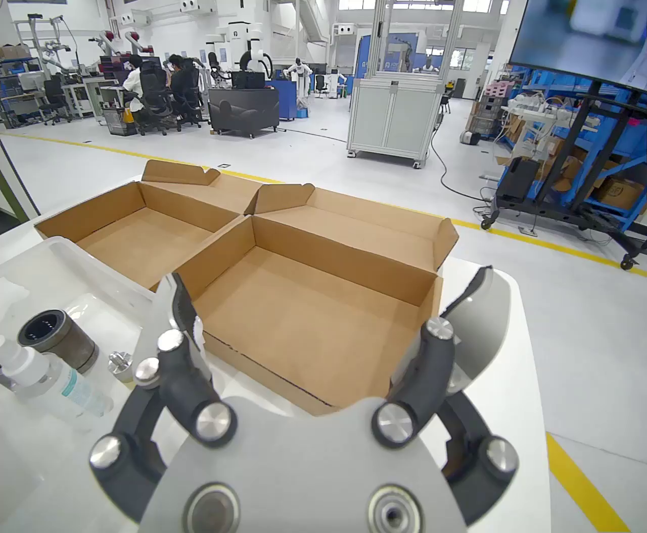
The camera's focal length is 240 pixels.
Who is nearer to the camera, the point at (535, 420) or the point at (202, 124)?
The point at (535, 420) is closer.
Who is nearer to the camera, the point at (332, 386) or the point at (539, 44)?
The point at (332, 386) is closer.
Who is nearer to the camera, the point at (89, 363) or the point at (146, 22)?
The point at (89, 363) is closer.
Is the gap between the camera and the point at (471, 231) smaller than 0.7 m?
no
